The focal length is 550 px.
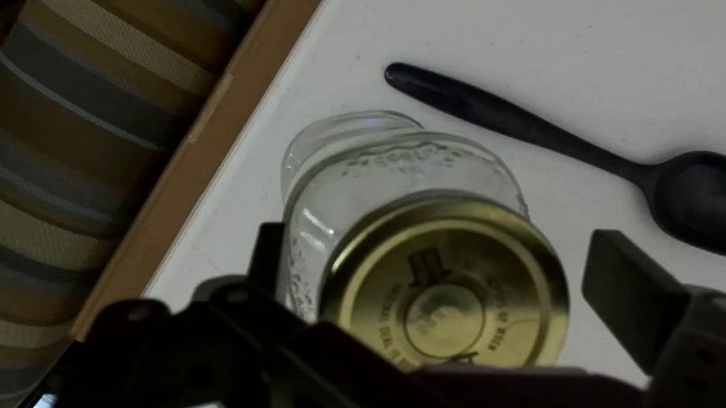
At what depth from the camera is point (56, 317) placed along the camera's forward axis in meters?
0.377

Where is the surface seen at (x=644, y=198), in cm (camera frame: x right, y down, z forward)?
(16.7, -0.3, 33.6)

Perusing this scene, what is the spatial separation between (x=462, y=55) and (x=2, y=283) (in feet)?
1.048

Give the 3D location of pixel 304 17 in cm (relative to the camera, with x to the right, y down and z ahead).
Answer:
(-3.4, -10.7, 31.2)

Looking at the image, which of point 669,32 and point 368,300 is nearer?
point 368,300

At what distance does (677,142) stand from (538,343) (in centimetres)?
23.9

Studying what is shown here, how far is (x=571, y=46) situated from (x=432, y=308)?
223 mm

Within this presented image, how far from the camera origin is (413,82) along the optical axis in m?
0.293

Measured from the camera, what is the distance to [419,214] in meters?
0.139

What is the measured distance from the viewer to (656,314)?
13.1cm

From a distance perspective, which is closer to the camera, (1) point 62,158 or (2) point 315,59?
(2) point 315,59

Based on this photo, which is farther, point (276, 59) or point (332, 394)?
point (276, 59)

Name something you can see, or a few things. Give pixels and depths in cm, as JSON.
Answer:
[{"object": "lid", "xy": [449, 285], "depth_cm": 14.2}]

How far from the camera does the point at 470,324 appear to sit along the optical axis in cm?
14.5

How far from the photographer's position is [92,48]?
32.0 centimetres

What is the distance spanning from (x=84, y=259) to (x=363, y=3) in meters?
0.249

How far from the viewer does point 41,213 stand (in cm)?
34.1

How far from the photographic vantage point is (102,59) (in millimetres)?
322
